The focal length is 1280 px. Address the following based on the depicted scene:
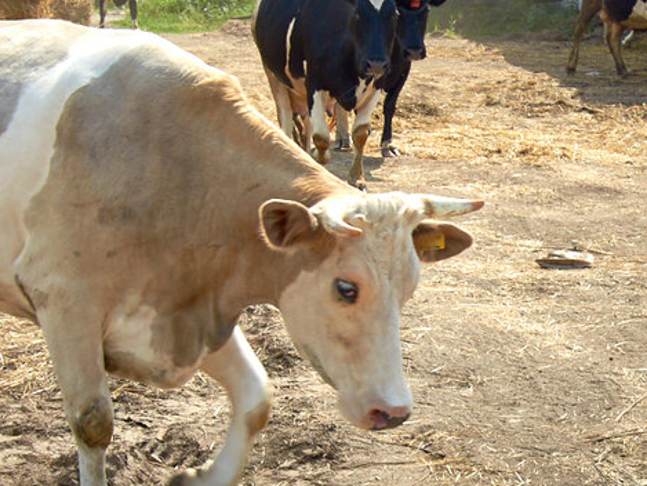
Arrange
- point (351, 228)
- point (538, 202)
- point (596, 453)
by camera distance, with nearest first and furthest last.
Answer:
1. point (351, 228)
2. point (596, 453)
3. point (538, 202)

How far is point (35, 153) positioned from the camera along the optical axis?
3807 mm

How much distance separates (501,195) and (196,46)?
11741mm

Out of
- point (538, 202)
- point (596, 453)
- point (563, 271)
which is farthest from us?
point (538, 202)

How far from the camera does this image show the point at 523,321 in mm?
6149

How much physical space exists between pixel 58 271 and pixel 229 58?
14526mm

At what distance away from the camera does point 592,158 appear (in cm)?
1071

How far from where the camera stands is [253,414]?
3864mm

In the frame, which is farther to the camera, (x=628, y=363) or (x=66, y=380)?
(x=628, y=363)

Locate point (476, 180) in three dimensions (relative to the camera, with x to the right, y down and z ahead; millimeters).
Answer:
(1136, -472, 9563)

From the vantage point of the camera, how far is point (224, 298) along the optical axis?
3.79 meters

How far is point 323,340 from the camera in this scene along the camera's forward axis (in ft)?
11.7

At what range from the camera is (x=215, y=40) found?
21.3 metres

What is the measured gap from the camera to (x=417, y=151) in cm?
1094

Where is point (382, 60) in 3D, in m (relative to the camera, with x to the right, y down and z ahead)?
(0.42, -1.31, 9.14)

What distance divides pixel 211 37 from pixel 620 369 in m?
17.2

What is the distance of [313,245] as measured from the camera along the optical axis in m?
3.53

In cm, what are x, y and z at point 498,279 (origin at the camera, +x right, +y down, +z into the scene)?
(92, 19, 684)

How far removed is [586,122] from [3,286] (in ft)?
31.3

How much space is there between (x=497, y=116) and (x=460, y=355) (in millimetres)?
7618

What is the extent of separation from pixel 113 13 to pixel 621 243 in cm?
2380

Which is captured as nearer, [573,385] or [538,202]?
[573,385]

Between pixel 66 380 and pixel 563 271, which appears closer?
pixel 66 380
